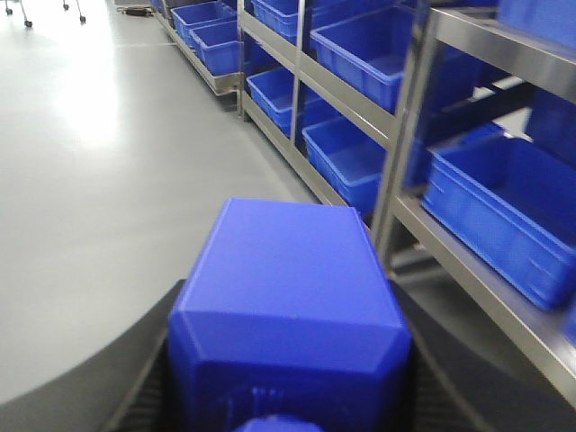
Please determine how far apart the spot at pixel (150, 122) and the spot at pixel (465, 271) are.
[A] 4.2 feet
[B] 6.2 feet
[B] 6.2 feet
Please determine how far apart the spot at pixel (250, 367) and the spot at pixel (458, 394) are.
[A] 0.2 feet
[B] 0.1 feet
[B] 0.1 feet
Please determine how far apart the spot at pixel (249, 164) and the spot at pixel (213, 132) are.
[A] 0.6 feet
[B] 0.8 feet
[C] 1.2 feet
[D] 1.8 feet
[C] 1.2 feet
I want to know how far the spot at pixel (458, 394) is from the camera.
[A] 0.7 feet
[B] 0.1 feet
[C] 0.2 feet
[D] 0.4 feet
[C] 0.2 feet
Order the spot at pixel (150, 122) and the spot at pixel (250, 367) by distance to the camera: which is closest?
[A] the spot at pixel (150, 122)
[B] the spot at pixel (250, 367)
[B] the spot at pixel (250, 367)
